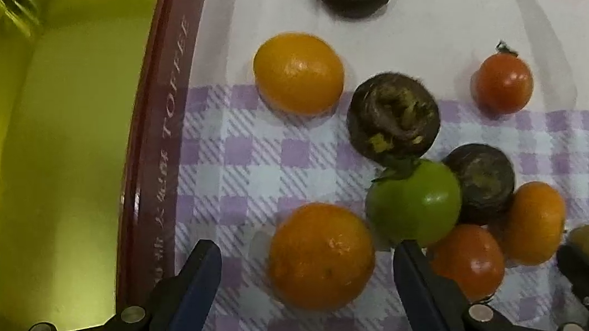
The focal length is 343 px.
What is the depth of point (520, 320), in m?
0.140
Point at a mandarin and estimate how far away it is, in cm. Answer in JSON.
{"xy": [534, 223], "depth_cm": 12.2}
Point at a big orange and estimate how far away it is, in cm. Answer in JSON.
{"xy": [321, 256], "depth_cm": 11.4}
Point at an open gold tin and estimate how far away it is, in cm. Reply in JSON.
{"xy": [34, 115], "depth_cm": 15.1}
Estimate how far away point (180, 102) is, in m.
0.151
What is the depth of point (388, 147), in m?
0.141
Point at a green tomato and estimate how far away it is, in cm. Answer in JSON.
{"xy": [414, 202], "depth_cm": 12.1}
